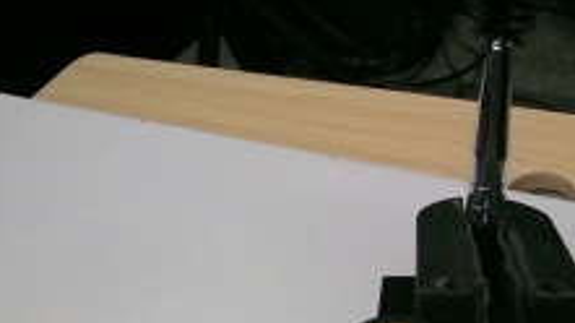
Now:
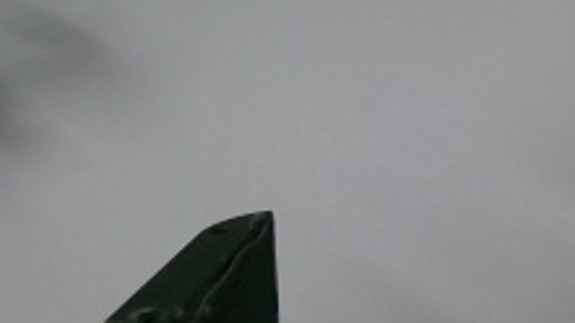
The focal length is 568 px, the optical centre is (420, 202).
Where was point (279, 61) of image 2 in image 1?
out of view
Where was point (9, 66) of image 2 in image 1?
out of view
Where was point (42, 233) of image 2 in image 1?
out of view
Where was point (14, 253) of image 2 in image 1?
out of view
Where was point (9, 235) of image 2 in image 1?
out of view
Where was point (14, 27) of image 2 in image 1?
out of view
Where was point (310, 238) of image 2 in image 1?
out of view
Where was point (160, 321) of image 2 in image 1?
on the gripper
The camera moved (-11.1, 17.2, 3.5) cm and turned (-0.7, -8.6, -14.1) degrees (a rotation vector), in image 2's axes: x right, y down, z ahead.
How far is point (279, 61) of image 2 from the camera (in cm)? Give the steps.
Match in image 1: out of view, so can't triangulate
Estimated depth ~ 29.3 cm
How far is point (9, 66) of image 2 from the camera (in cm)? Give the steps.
Match in image 1: out of view, so can't triangulate
Estimated depth ~ 34.3 cm
